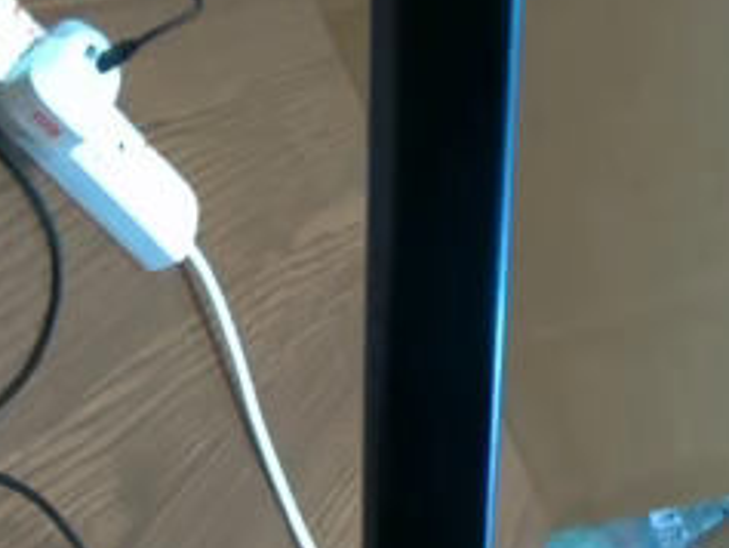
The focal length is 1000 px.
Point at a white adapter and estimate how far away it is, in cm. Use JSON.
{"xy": [13, 66], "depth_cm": 51.9}
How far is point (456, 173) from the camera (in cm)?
6.3
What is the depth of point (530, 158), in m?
0.955
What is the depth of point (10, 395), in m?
0.494
